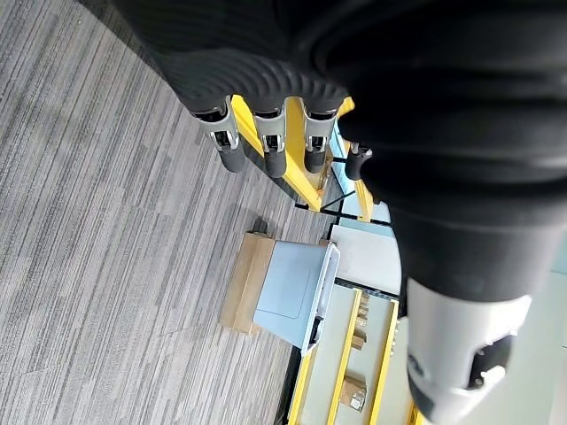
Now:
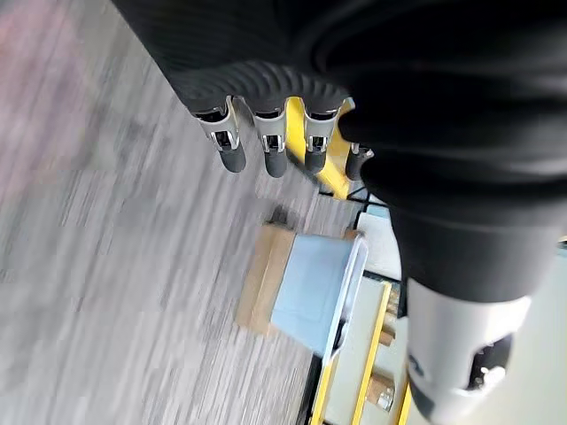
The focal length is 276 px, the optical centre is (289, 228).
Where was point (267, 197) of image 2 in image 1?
[250, 208]
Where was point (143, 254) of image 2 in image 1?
[144, 257]
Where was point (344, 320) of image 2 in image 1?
[319, 318]
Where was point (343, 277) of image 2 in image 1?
[318, 280]
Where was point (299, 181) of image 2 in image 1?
[277, 194]
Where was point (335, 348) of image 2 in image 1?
[311, 343]
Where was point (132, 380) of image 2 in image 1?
[129, 372]
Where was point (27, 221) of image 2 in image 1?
[55, 226]
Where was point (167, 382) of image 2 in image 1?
[158, 376]
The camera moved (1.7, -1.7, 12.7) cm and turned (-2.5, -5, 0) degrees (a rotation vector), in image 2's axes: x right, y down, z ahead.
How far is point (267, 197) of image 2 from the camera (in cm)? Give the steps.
Match in image 1: (250, 208)
Lens distortion: small
Corrected for the turn = (250, 208) rotated by (2.5, 5, 0) degrees = (274, 196)
Shift in x = 274 - 267 = 7 px, too small to triangulate
Estimated depth ≈ 105.1 cm
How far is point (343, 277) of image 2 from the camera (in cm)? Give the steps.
Match in image 1: (318, 280)
Lens distortion: small
Corrected for the turn = (318, 280) rotated by (2.5, 5, 0) degrees = (342, 268)
Shift in y = 268 - 277 = -9 px, too small to triangulate
Estimated depth ≈ 93.3 cm
